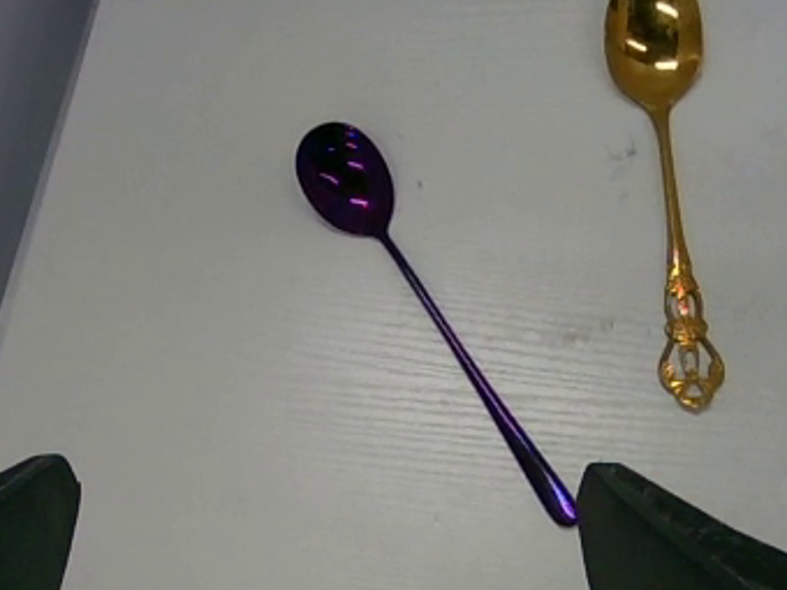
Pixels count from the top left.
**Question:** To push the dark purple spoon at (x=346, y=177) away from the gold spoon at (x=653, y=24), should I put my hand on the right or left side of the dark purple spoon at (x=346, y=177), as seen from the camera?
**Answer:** Right.

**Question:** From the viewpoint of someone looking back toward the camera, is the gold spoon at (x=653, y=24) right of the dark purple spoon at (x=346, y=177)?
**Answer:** No.

